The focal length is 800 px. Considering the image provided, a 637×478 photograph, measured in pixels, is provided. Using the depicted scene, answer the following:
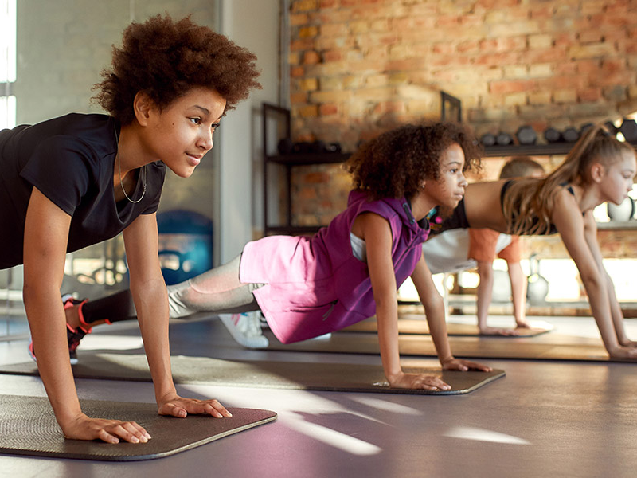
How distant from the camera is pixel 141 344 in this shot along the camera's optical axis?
11.5ft

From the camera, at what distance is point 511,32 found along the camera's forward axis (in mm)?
5409

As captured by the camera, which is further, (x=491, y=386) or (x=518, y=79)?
(x=518, y=79)

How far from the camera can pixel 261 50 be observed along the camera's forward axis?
568 centimetres

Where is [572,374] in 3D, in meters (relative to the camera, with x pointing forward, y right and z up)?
(2.53, 0.80, -0.43)

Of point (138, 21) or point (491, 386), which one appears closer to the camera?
point (491, 386)

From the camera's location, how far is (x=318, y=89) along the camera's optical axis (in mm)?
5904

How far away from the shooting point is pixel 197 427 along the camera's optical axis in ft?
5.23

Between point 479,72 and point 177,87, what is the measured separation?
170 inches

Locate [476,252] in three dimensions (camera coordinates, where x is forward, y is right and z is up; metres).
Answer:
(3.86, 0.76, -0.07)

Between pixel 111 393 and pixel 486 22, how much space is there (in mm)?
4185

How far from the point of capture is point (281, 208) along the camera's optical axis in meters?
5.89

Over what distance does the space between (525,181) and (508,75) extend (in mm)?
2434

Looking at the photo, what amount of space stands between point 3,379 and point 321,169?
3.63m

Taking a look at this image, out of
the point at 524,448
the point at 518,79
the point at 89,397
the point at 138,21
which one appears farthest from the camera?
the point at 518,79

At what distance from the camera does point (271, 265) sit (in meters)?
2.53

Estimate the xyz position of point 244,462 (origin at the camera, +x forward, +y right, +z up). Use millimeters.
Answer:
(1367, -128, -383)

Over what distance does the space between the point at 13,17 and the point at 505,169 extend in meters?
2.55

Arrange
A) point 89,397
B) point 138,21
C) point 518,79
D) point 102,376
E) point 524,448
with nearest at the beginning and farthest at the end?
point 524,448
point 89,397
point 102,376
point 138,21
point 518,79

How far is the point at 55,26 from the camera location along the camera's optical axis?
12.6 feet

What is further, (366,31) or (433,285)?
(366,31)

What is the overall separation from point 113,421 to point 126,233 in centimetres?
42

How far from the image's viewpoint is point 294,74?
5966 mm
